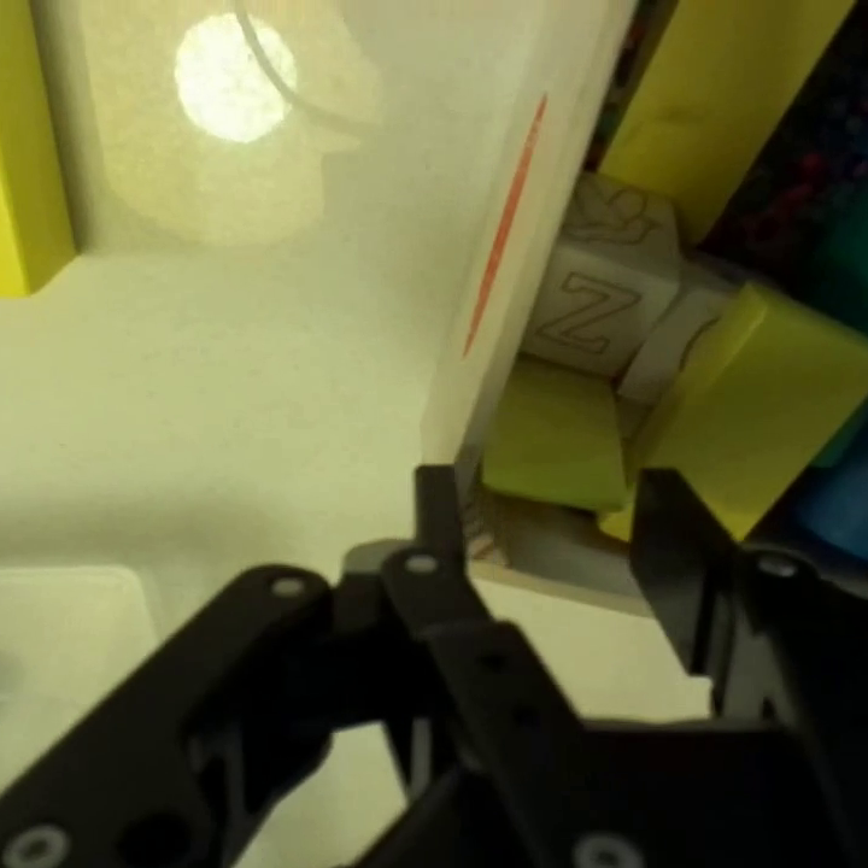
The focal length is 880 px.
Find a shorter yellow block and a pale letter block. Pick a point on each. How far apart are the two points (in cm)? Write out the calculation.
Shorter yellow block: at (558, 435), depth: about 18.1 cm
Pale letter block: at (606, 289), depth: about 17.3 cm
Gap in the image plane: about 3.0 cm
Depth gap = 18.1 - 17.3 = 0.8 cm
Total distance = sqrt(gap in the image plane^2 + depth gap^2) = sqrt(3.0^2 + 0.8^2) = 3.1 cm
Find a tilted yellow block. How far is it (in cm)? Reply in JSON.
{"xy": [762, 398], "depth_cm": 17.1}
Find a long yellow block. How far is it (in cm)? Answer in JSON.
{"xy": [722, 107], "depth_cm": 17.4}
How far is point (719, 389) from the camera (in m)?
0.172
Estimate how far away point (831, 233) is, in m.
0.187
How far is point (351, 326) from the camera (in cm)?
22.4
